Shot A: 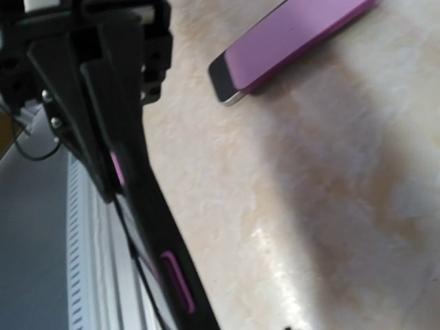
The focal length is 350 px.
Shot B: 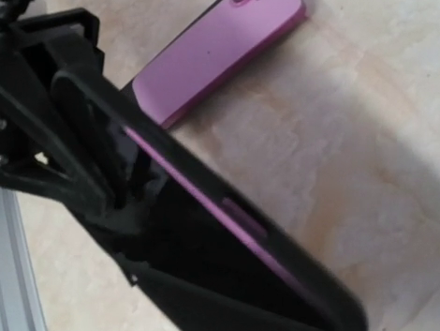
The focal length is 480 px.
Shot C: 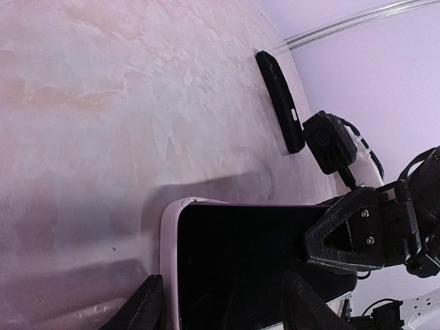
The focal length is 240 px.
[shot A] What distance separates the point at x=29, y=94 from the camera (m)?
0.183
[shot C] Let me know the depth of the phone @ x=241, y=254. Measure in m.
0.117
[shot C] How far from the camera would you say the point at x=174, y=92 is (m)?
0.146
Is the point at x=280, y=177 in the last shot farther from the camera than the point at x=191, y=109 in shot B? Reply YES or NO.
NO
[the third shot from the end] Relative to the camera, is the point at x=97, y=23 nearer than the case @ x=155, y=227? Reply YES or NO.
NO
